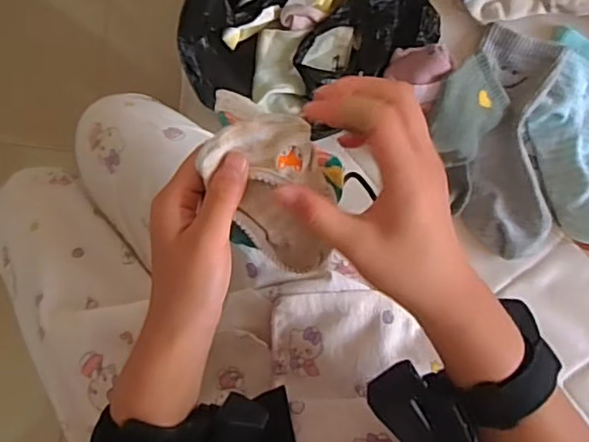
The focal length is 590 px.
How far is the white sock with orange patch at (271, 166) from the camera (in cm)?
34.7
